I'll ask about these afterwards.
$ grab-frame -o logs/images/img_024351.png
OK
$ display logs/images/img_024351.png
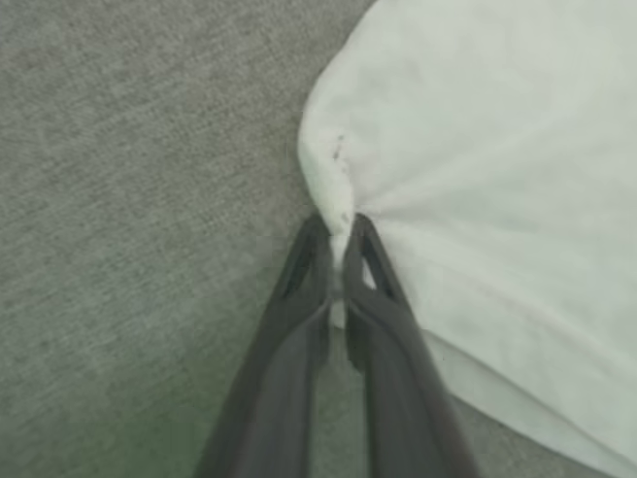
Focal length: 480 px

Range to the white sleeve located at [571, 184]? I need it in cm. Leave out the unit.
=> 10.0
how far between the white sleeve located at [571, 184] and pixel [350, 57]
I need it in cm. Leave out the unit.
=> 5.4
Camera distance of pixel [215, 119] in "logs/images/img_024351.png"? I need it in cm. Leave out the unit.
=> 9.3
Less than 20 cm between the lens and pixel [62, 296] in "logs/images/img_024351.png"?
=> yes
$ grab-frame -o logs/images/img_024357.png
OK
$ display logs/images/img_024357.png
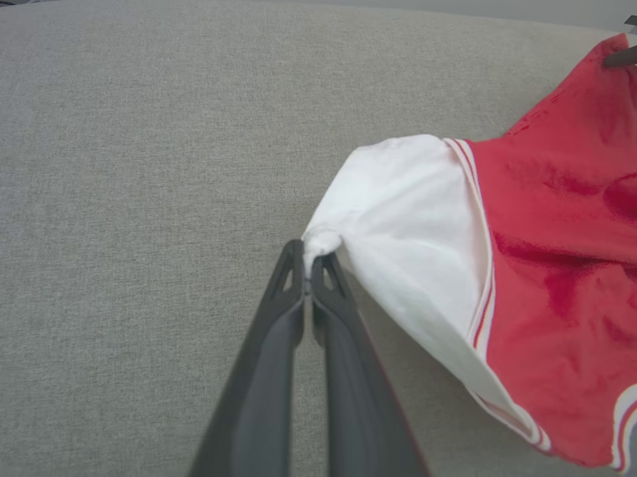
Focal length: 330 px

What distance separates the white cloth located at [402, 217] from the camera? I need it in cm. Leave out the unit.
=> 15.3
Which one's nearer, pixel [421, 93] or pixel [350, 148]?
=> pixel [350, 148]
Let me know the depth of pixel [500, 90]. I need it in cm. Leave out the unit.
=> 32.1
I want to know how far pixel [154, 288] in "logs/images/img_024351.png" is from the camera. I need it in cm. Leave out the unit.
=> 9.4
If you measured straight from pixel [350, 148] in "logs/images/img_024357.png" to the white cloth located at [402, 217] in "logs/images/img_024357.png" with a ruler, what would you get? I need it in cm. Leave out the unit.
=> 12.0
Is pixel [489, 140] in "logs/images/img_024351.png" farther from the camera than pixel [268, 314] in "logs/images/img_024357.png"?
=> yes
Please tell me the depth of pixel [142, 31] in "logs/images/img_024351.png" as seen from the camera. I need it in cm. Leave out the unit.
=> 9.2
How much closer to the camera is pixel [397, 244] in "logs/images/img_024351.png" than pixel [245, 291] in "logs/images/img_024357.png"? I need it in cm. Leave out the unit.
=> 10.1
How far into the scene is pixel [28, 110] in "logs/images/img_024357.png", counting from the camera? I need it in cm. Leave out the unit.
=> 22.5
